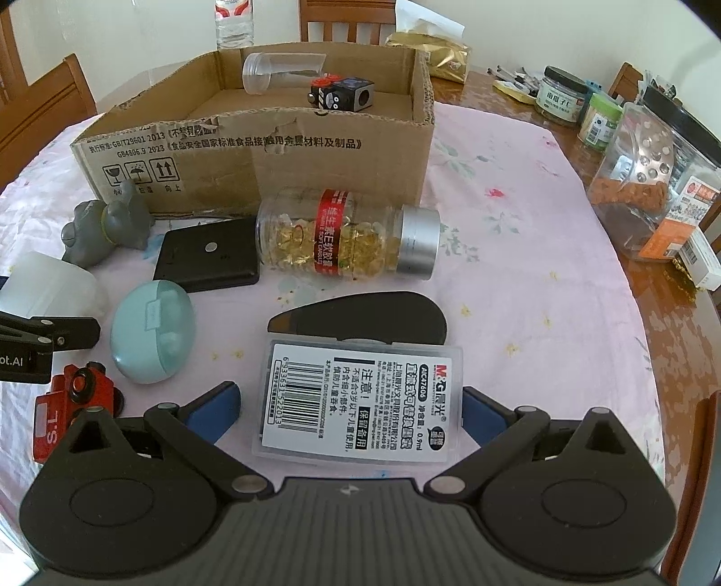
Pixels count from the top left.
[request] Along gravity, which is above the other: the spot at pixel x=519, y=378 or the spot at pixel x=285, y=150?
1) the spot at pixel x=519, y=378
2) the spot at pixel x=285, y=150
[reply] 2)
